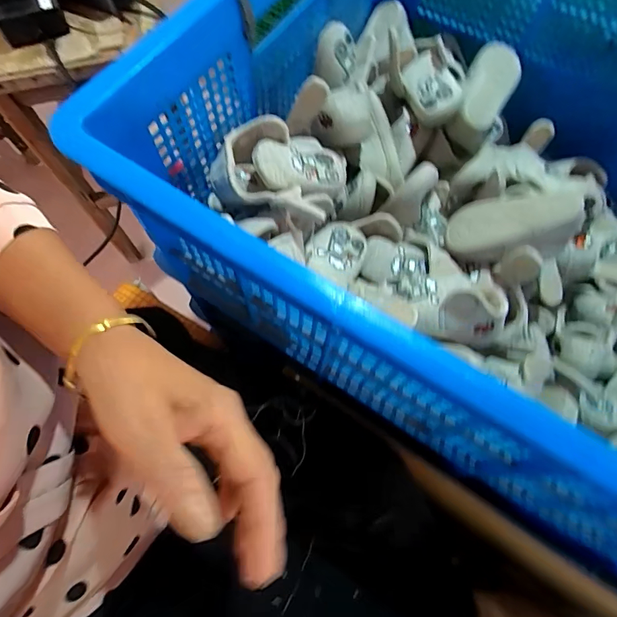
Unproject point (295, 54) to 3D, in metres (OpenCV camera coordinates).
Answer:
(-0.017, -0.331, 0.524)

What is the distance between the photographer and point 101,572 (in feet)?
1.15

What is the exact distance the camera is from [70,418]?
12.13 inches

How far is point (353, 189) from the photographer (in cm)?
52.9

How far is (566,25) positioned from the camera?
1.962ft

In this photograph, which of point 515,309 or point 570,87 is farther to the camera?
point 570,87

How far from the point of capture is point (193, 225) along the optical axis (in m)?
0.28

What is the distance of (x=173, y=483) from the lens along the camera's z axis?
177 millimetres

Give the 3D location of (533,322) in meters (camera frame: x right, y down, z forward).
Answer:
(0.327, 0.021, 0.585)

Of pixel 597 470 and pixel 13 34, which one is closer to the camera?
pixel 597 470

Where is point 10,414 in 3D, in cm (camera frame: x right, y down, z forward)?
(-17.1, 6.1, 23.1)

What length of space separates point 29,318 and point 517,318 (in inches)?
20.25

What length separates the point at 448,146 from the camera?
661mm

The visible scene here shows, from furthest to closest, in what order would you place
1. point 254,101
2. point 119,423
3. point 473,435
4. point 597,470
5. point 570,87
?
point 570,87 → point 254,101 → point 473,435 → point 597,470 → point 119,423

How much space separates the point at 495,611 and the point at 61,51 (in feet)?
2.91

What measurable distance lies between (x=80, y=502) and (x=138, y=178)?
9.93 inches

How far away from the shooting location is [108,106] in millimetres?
322

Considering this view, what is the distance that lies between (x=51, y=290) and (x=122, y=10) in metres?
0.45

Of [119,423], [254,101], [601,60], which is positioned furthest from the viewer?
[601,60]

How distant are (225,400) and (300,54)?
19.89 inches

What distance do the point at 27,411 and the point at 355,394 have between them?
11.96 inches

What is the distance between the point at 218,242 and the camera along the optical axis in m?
0.28

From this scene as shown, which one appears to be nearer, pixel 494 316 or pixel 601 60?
pixel 494 316
